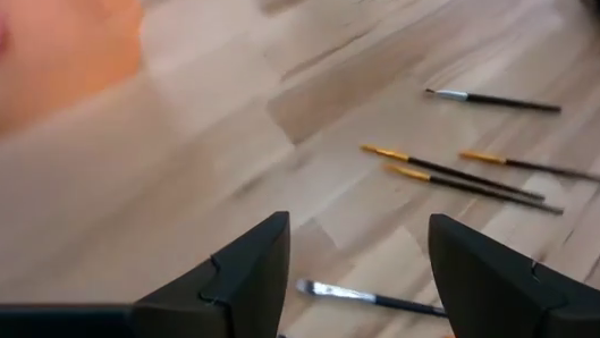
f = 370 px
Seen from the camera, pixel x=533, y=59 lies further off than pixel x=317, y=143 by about 0.08 m.
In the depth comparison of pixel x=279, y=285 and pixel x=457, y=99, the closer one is pixel x=279, y=285.
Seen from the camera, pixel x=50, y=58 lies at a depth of 0.23 m.
